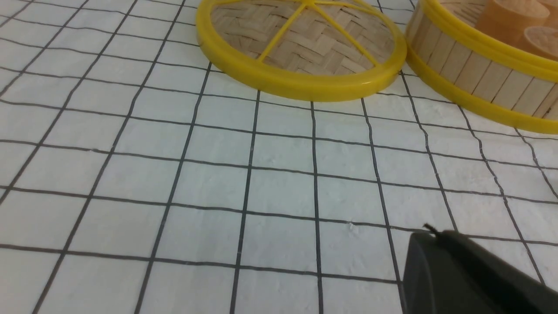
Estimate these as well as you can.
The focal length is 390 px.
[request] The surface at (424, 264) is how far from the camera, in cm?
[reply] Estimated at 9.8 centimetres.
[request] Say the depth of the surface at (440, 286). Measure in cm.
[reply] The surface at (440, 286) sits about 8.9 centimetres away.
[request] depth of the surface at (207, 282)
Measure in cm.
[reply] It's 21.0 centimetres away.
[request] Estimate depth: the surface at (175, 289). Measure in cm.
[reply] It's roughly 20.5 centimetres from the lens.
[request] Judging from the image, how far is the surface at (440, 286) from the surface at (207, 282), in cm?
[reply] roughly 14.7 centimetres
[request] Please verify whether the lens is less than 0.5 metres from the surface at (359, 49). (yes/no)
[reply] Yes
